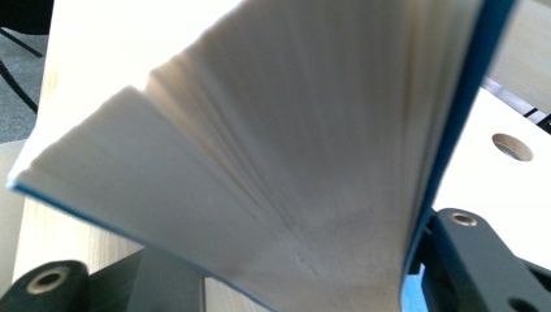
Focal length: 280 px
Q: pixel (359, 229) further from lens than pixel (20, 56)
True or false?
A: false
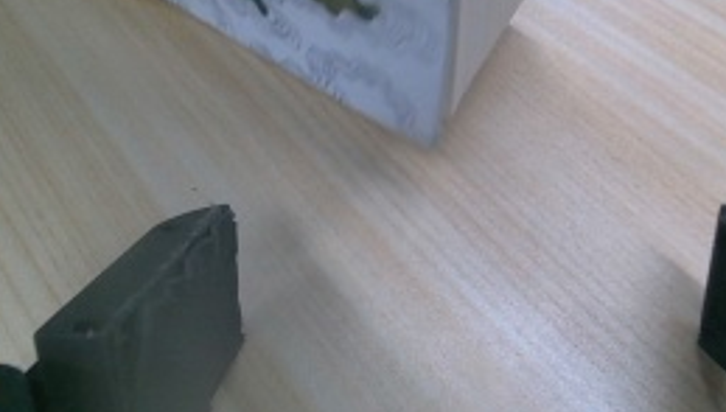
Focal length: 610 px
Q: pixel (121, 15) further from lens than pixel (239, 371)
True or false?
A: true
